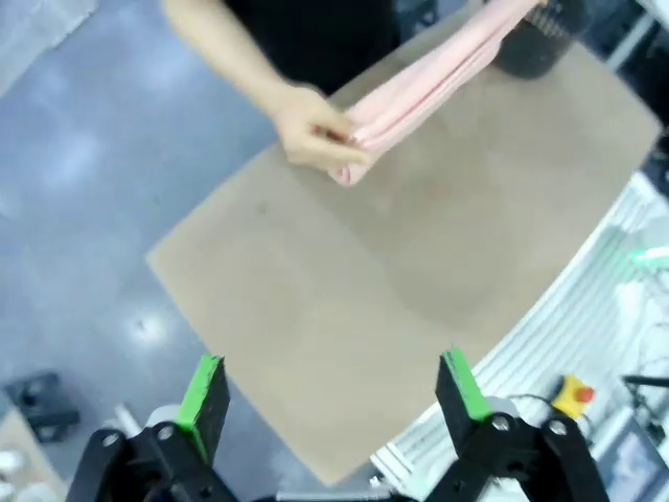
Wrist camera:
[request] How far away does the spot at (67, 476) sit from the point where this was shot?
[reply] 58.6 inches
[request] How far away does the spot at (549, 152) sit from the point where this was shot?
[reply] 28.2 inches
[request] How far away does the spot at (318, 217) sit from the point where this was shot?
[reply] 28.5 inches
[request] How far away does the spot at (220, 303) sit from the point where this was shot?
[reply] 27.8 inches
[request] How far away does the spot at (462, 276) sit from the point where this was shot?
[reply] 26.9 inches
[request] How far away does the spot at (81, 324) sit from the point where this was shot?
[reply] 64.7 inches
